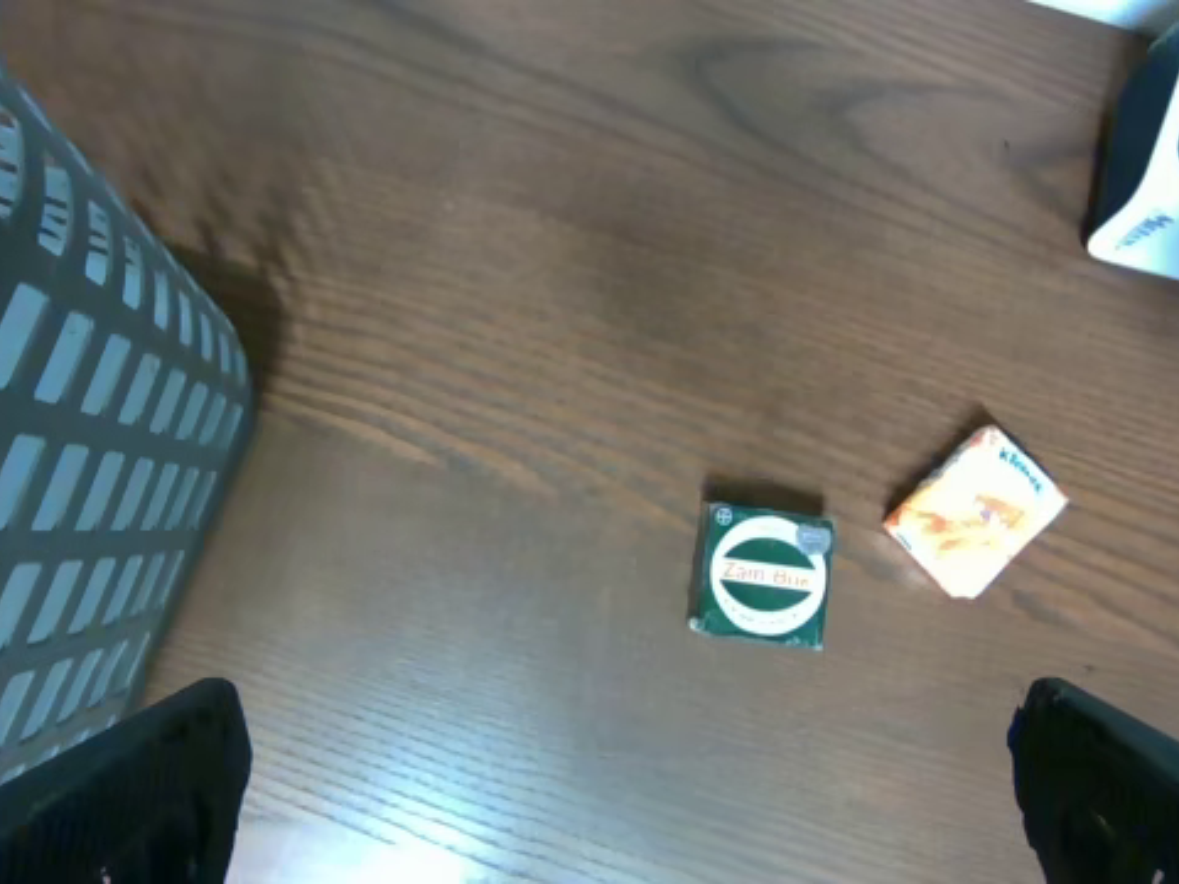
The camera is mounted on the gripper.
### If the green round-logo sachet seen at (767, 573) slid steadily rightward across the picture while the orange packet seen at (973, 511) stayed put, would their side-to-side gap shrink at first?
Yes.

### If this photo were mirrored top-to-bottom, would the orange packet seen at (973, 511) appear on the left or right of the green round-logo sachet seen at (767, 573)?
Right.

